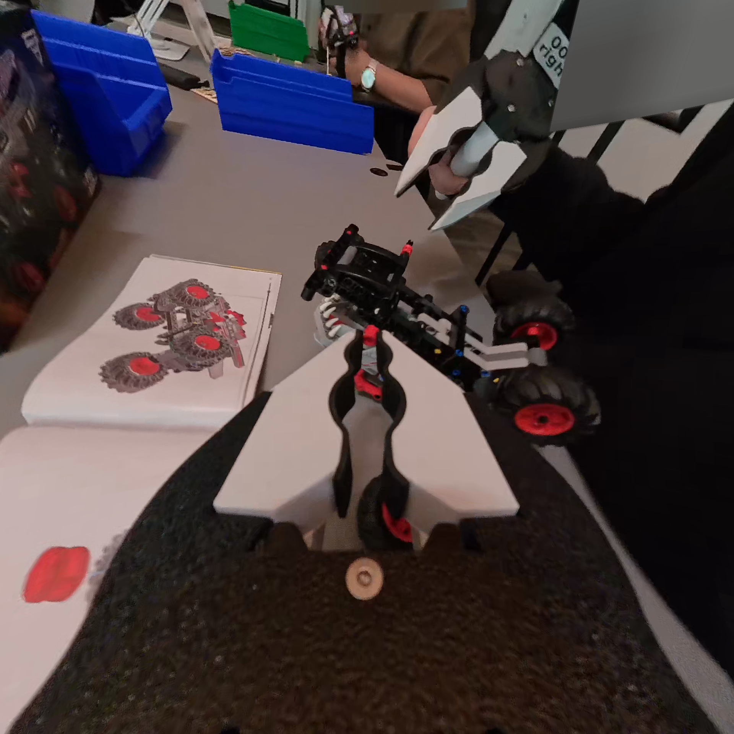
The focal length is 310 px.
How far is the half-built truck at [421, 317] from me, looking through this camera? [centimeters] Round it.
approximately 20cm
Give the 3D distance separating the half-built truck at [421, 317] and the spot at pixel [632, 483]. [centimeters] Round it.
approximately 19cm
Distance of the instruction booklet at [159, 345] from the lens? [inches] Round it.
approximately 9in
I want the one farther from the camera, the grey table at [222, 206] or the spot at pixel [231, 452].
the grey table at [222, 206]
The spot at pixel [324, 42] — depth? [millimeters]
approximately 878mm
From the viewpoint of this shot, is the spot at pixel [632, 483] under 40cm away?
yes
